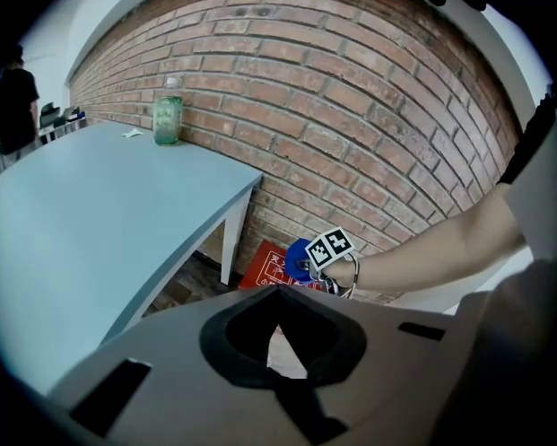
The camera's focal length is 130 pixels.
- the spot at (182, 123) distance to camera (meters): 0.347
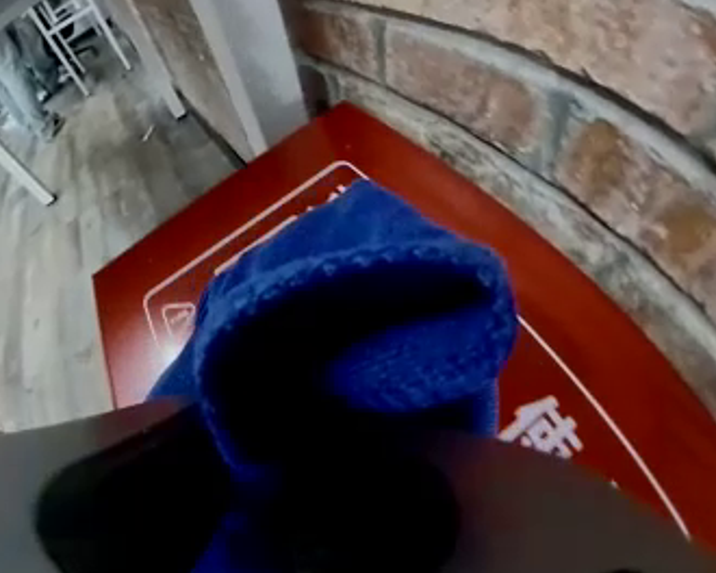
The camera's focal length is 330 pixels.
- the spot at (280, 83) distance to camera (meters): 0.241
